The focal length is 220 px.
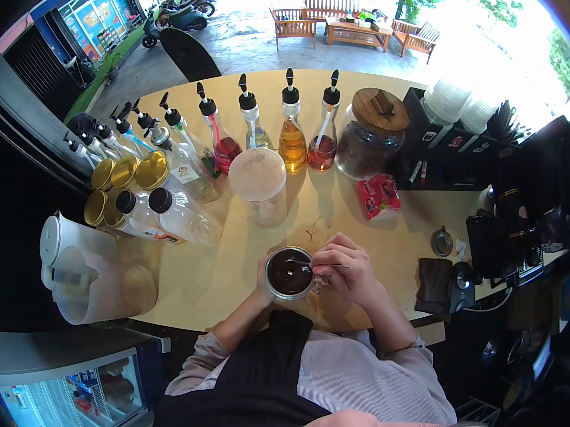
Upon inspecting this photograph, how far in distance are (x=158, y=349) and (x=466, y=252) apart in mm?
1791

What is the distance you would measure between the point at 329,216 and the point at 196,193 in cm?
36.2

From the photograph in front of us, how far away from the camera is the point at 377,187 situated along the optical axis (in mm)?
509

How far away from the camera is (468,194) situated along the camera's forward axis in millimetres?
566

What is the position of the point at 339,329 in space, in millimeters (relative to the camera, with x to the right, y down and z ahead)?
(127, 266, 443)

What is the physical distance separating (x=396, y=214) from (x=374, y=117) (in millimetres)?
262

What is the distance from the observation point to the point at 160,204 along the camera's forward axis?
12.06 inches

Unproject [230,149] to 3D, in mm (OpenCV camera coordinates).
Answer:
(-127, -150, 482)

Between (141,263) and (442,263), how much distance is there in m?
0.829

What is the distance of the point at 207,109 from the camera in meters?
0.351

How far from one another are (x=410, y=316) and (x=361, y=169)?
0.399 meters

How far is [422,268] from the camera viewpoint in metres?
0.474

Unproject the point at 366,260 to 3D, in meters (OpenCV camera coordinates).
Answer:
(0.110, 0.062, 0.276)

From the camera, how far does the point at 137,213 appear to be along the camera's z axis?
39.5 centimetres

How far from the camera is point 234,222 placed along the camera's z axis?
1.725ft

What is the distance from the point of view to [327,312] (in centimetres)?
45.9

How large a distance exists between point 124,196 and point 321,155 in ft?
1.413

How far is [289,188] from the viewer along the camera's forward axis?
1.817 ft
